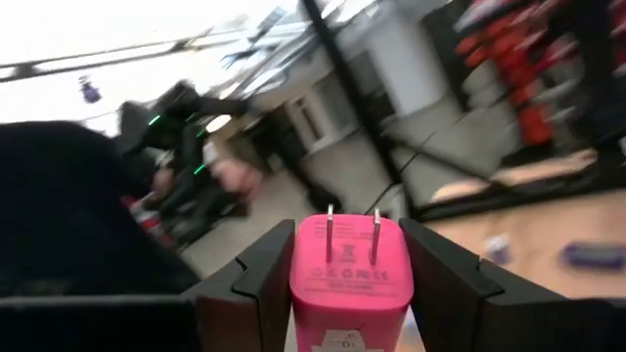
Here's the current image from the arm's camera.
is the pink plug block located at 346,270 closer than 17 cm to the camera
Yes.
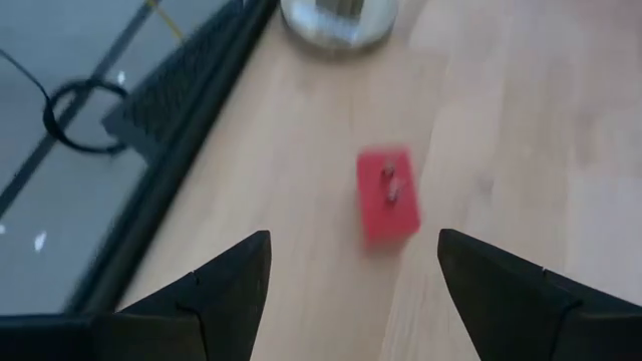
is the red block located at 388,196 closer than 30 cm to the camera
Yes.
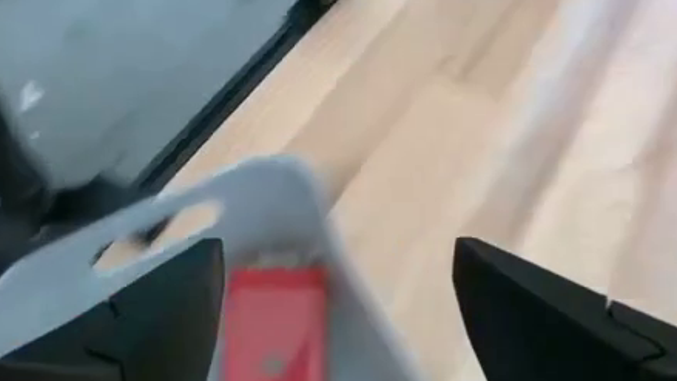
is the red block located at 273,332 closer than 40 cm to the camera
Yes.
